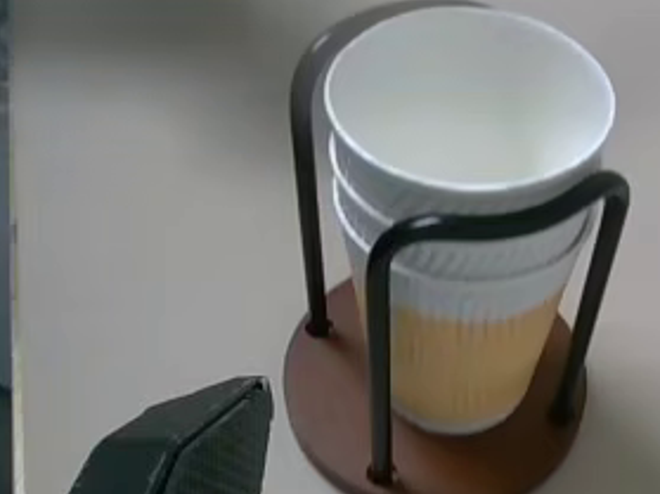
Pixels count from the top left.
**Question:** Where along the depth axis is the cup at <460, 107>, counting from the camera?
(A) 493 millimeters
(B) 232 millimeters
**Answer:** (B)

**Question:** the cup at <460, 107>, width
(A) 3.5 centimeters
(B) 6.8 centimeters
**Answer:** (B)

